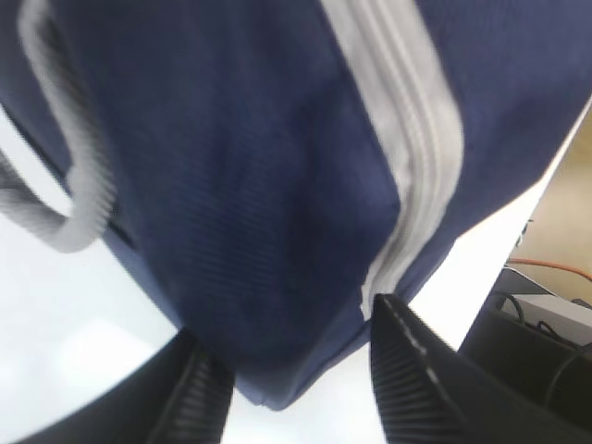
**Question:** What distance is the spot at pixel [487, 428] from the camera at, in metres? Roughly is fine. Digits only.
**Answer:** 0.06

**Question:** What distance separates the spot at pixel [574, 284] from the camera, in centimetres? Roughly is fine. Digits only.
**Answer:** 120

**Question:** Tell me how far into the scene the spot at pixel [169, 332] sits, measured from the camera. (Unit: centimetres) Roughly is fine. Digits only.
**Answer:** 34

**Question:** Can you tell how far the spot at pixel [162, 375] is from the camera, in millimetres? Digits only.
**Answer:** 80

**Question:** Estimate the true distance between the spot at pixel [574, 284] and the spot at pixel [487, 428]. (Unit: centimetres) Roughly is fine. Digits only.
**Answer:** 135

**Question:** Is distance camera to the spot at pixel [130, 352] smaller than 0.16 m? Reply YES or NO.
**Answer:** NO

